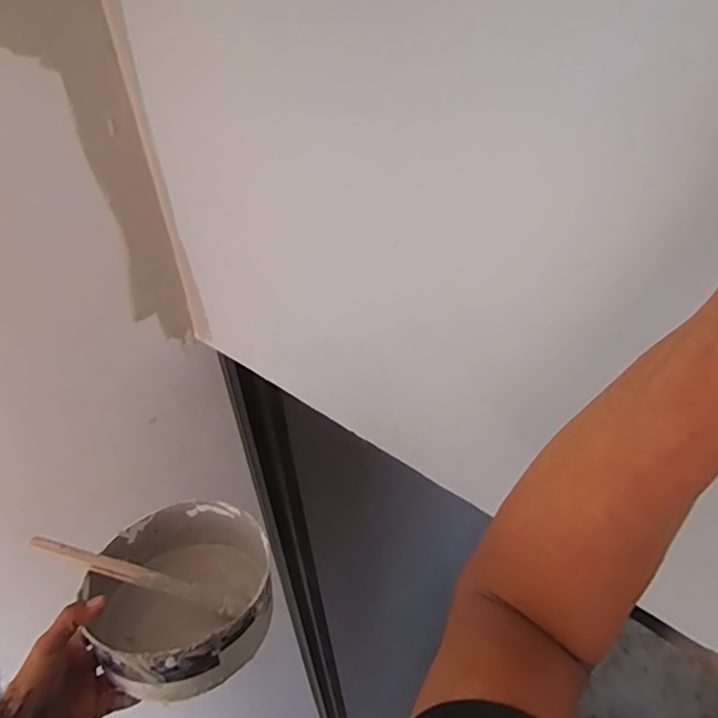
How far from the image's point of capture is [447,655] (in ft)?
0.951

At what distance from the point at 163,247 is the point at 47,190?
16.7 centimetres

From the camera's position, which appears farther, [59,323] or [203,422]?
[203,422]

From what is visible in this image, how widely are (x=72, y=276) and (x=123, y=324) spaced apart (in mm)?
95

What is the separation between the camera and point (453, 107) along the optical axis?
0.350m

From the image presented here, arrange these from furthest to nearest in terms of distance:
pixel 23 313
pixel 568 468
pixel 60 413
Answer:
1. pixel 60 413
2. pixel 23 313
3. pixel 568 468

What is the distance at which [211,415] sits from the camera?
818 mm

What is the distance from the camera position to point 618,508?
24.8cm

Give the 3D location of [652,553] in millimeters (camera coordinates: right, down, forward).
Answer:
(149, 99, 266)

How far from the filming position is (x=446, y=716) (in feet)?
0.814

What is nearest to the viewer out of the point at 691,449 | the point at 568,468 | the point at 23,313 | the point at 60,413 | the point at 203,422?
the point at 691,449

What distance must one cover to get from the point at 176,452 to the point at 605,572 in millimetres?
683

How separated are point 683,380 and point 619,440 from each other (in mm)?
43

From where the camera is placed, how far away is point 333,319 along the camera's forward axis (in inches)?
21.12

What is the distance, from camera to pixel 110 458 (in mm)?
760

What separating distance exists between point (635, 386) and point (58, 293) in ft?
2.054

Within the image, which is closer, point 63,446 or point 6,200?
point 6,200

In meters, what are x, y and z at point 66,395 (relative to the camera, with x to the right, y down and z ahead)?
(-0.389, 0.049, 0.696)

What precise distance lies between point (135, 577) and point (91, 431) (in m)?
0.280

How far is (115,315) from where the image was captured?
683 millimetres

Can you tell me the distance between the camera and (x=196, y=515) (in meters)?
0.602

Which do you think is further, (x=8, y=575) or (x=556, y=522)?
(x=8, y=575)

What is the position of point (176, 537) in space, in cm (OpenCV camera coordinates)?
(-21.2, 20.7, 60.5)
